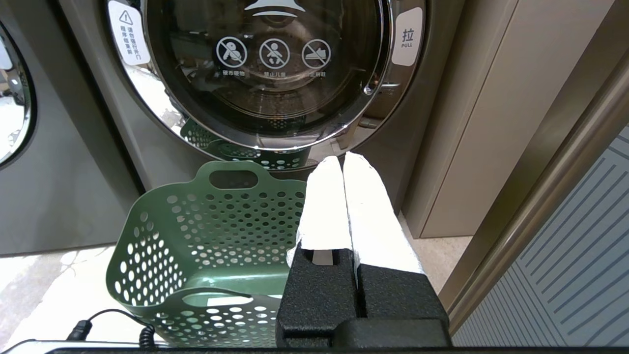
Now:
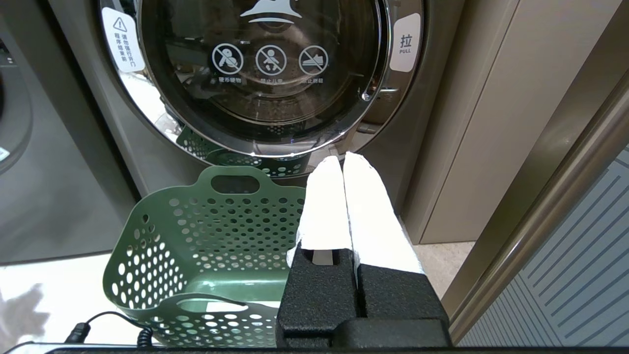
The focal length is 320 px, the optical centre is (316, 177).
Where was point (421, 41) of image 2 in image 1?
[423, 36]
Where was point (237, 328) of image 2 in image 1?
[242, 321]
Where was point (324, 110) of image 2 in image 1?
[326, 104]
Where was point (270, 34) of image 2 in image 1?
[272, 29]
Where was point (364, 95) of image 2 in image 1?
[366, 89]
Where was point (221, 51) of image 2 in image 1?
[225, 44]
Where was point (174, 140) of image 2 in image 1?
[177, 132]
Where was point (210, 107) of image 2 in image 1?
[213, 100]
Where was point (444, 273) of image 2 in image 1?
[444, 267]
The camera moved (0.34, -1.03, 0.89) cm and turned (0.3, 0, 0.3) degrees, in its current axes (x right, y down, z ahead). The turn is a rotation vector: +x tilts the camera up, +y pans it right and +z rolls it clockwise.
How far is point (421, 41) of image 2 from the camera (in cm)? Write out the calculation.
Same point in image 1: (423, 36)
Lens distortion: small
With the camera's turn undone = (423, 36) rotated by (-0.3, 0, -0.3) degrees = (422, 37)
Parallax in y = 37 - 41 = -4 px, too small to triangulate
Depth ≈ 55.8 cm
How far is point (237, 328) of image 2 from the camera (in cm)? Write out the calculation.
Same point in image 1: (242, 321)
Lens distortion: small
With the camera's turn undone = (242, 321) rotated by (-0.3, 0, -0.3) degrees = (243, 323)
Parallax in x = 243 - 237 = 6 px, too small to triangulate
Depth ≈ 52.3 cm
